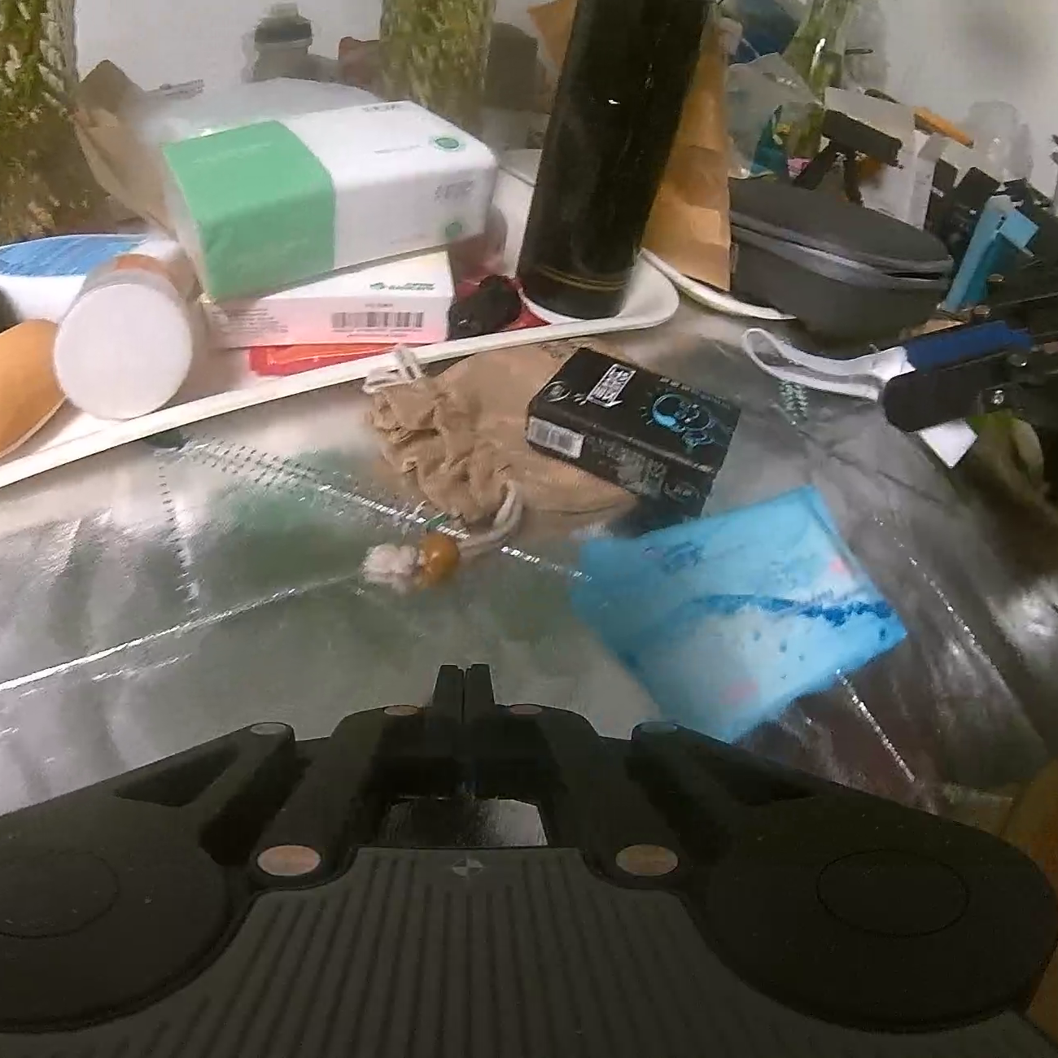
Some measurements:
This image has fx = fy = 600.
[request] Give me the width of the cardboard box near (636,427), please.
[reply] 6.9 centimeters
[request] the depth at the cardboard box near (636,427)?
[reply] 20.0 centimeters
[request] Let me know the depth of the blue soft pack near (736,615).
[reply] 17.9 centimeters
